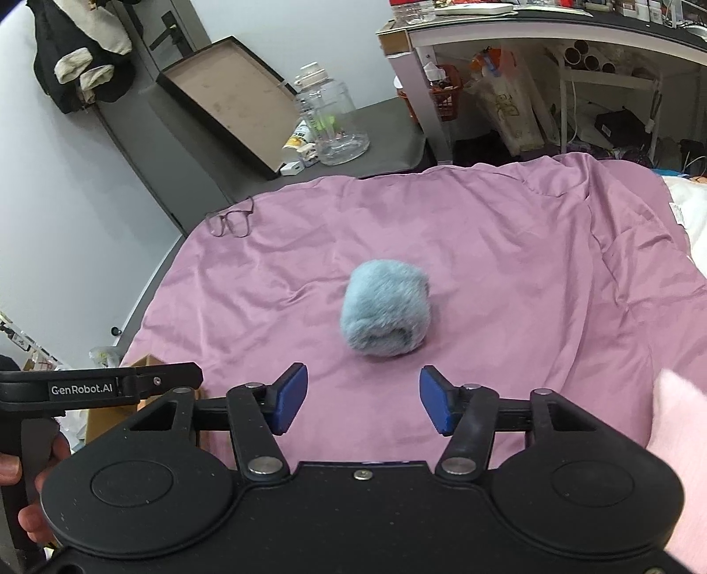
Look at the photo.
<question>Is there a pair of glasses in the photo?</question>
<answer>Yes, a pair of glasses lies near the far left edge of the pink fabric.</answer>
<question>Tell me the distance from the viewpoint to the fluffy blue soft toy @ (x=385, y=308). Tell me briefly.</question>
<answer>Roughly 0.265 m from the viewpoint.</answer>
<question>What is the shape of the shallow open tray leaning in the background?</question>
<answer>Rectangular.</answer>
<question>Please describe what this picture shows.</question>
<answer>A black gripper with blue-tipped jaws is held over a pink fabric surface on which a fluffy light-blue object rests, with a clear jar, a shallow tray and a cluttered desk in the background.</answer>
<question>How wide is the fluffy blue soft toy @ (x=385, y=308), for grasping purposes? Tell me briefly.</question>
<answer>0.076 m, roughly.</answer>
